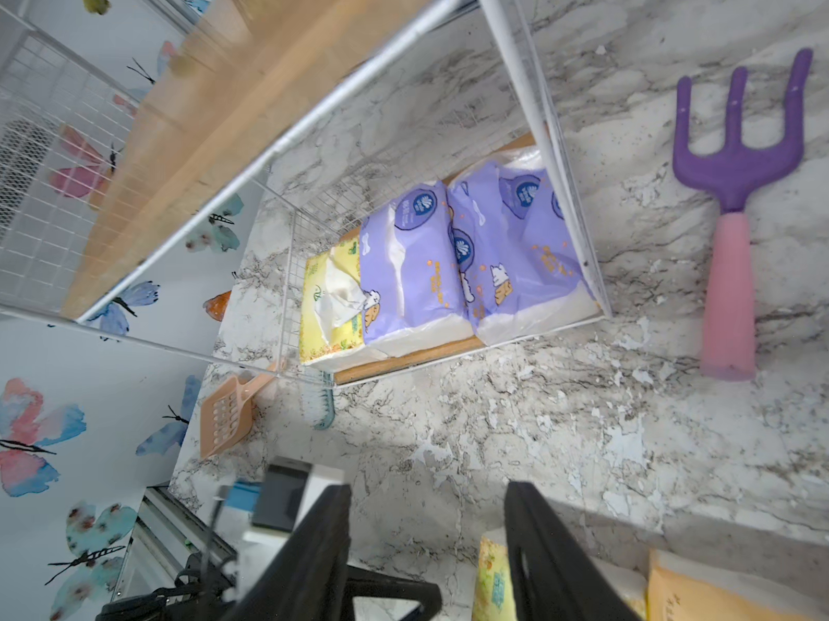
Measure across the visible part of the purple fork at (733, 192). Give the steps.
Actual span ≈ 21.4 cm
Endpoints: (717, 378), (745, 67)
Span in the image = √((745 − 717)² + (378 − 67)²) = 312 px
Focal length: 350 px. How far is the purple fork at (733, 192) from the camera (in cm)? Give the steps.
Distance from the camera = focal length × actual span ÷ span in the image = 350 × 21.4 ÷ 312 = 24.0 cm
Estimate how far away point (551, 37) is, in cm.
39.1
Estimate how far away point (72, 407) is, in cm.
52.7
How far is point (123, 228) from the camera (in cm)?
19.2
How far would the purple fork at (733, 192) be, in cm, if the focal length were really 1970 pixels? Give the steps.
Distance from the camera = focal length × actual span ÷ span in the image = 1970 × 21.4 ÷ 312 = 135.1 cm
